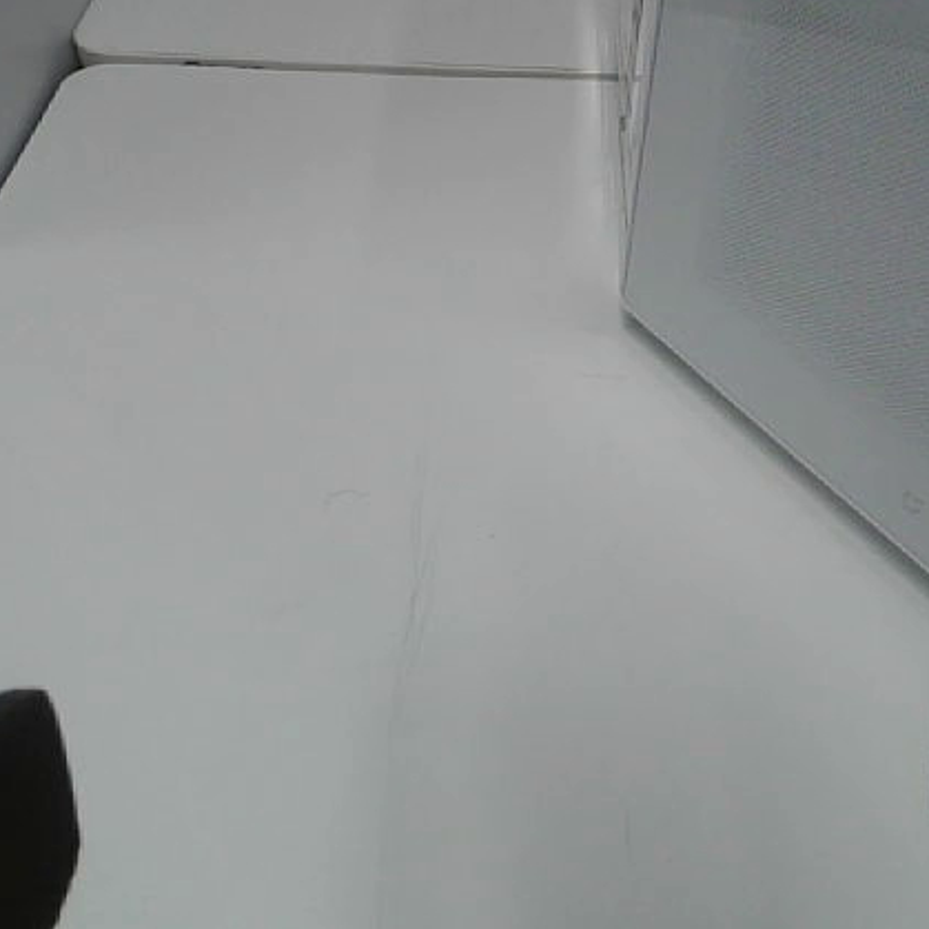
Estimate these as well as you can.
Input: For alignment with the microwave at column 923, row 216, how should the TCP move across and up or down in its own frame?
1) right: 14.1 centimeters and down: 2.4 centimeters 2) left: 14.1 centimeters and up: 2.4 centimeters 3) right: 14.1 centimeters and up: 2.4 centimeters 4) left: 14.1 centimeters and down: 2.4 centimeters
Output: 3) right: 14.1 centimeters and up: 2.4 centimeters
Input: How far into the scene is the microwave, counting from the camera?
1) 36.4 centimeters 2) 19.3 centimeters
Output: 1) 36.4 centimeters
